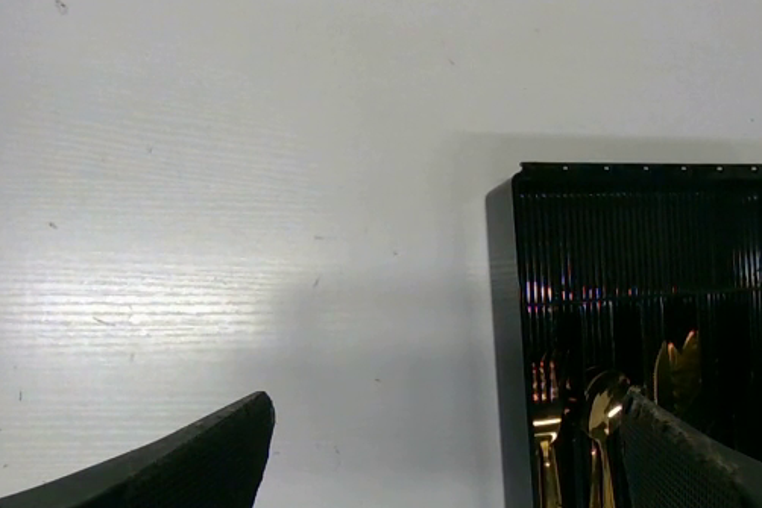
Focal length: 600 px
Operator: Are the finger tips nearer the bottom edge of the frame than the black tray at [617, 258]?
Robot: Yes.
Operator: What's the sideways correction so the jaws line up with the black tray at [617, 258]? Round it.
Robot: From here, 0.10 metres to the right.
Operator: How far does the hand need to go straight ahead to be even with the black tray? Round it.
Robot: Something like 0.21 metres.
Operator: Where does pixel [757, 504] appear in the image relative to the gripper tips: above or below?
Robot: In the image, pixel [757, 504] is below the gripper tips.
